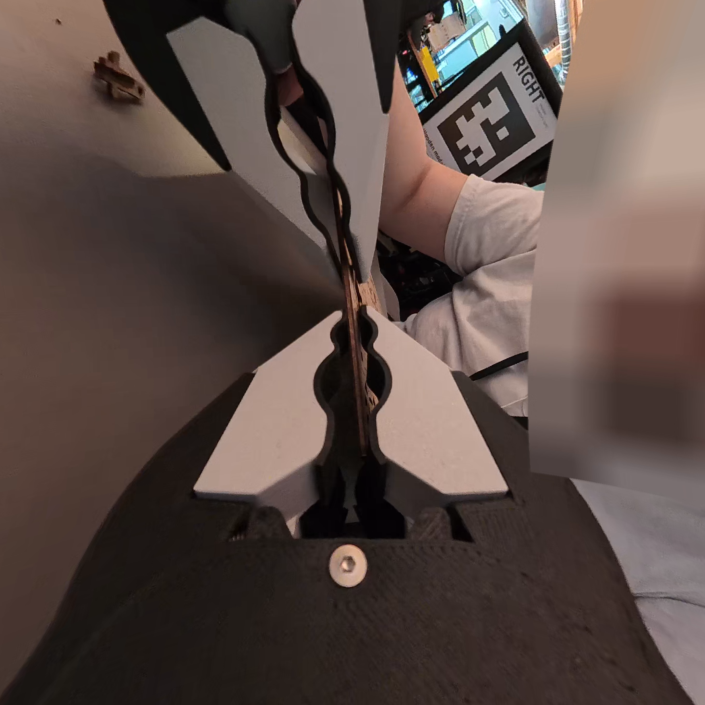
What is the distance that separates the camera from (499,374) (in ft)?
1.106

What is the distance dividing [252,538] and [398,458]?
0.032 m

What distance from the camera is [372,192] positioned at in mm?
125

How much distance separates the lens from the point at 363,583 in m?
0.050

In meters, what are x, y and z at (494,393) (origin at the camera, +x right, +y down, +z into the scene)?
(0.148, 0.041, 0.336)

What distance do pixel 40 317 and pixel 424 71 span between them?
16.068 ft

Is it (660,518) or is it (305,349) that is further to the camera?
(660,518)

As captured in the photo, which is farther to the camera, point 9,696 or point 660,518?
point 660,518

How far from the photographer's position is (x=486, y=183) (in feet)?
1.155

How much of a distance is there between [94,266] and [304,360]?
94 mm

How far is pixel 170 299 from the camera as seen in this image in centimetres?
14.6

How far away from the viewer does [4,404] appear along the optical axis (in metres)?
0.094

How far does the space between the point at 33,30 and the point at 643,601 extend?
49.7cm

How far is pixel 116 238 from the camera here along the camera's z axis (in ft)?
0.442

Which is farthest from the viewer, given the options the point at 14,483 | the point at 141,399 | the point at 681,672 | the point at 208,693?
the point at 681,672

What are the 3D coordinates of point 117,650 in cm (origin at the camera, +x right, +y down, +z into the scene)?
(-3.1, 3.9, 4.5)

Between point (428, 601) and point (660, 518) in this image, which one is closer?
point (428, 601)

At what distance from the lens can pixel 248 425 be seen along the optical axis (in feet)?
0.263

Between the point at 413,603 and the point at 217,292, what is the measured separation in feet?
0.524

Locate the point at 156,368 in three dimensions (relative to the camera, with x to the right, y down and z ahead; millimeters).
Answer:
(-78, 6, 132)

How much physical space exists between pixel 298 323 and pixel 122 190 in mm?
112

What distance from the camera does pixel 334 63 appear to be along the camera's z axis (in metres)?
0.104

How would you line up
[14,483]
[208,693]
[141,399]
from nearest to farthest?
[208,693]
[14,483]
[141,399]
